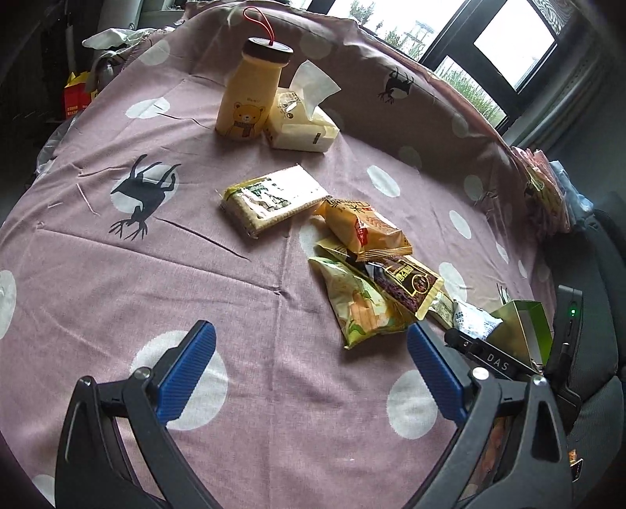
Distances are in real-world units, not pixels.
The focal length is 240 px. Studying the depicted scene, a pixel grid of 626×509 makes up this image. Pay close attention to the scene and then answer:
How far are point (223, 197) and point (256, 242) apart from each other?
2.37 inches

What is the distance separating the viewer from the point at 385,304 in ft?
0.670

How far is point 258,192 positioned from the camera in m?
0.220

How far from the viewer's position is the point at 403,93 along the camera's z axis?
0.411 metres

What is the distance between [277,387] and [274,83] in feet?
1.041

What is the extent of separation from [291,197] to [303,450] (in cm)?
22.4

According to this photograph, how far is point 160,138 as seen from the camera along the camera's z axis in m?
0.220

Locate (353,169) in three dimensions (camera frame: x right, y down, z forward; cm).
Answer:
(5.9, -12.9, 33.9)

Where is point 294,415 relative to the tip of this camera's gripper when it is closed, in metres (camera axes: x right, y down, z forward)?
(-0.014, 0.078, 0.013)

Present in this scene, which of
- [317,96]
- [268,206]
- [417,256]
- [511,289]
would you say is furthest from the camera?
[511,289]

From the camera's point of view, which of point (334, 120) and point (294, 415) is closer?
point (294, 415)

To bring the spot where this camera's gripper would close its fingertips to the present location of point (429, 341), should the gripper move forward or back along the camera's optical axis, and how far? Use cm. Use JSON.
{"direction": "back", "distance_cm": 3.9}

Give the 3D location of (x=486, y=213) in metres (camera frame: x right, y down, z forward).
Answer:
(0.459, -0.111, 0.510)

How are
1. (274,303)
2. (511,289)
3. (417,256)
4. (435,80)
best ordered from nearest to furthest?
(274,303) → (417,256) → (511,289) → (435,80)

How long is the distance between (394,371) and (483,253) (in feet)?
1.210

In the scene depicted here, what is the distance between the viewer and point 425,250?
0.314m

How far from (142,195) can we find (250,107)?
6.53 inches

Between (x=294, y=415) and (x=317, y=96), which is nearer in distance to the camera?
(x=294, y=415)

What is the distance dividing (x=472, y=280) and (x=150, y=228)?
0.442 meters

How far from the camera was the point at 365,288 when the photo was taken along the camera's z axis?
7.97 inches

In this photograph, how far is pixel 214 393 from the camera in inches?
5.14

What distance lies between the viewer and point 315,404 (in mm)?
154

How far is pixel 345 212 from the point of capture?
0.743 ft

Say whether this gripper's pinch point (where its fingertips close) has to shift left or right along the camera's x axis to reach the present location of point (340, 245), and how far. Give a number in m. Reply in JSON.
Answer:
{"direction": "right", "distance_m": 0.026}

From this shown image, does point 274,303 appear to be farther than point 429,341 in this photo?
Yes

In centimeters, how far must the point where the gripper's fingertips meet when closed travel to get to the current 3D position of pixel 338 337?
7.4

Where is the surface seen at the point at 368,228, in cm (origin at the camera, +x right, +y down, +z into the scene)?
(5.0, -2.5, 21.4)
